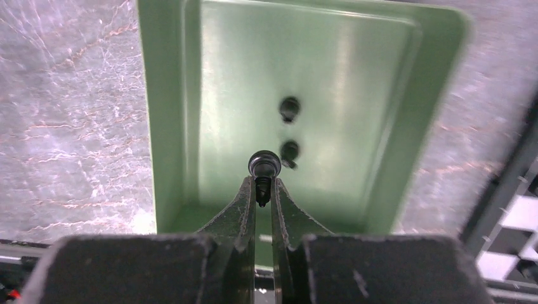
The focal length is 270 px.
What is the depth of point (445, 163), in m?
0.236
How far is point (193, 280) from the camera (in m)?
0.031
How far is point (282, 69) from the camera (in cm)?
21.5
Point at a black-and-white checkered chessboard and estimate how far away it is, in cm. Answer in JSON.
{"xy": [509, 253], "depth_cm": 24.9}
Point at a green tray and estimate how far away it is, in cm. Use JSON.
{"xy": [359, 56], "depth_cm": 20.5}
